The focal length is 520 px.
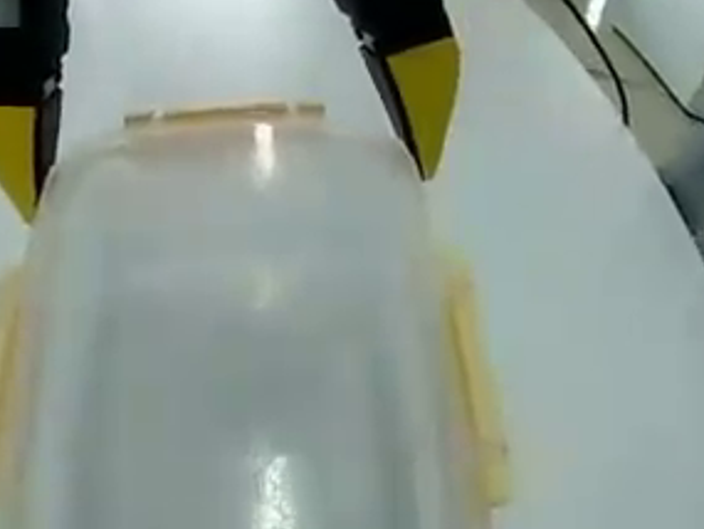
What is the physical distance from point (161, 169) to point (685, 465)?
0.766 ft

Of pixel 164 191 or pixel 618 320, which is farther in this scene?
pixel 618 320

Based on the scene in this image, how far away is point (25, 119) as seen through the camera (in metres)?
0.115

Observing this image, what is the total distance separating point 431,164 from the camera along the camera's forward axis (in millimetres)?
159

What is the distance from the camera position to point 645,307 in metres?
0.232

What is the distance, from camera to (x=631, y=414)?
19.6 centimetres

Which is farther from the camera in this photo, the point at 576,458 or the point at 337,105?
the point at 337,105

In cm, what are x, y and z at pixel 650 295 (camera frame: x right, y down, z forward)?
(15.4, 0.5, 23.7)

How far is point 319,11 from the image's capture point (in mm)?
360

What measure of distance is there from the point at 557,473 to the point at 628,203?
6.86 inches

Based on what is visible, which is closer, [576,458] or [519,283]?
[576,458]

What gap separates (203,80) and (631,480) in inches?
11.69

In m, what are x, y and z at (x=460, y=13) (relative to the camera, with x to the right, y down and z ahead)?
(0.096, -0.209, 0.389)

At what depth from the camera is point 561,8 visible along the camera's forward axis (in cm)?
243.4

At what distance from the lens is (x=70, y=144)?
0.823 ft

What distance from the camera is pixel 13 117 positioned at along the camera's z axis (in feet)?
0.374

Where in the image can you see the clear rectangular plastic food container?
(243,470)
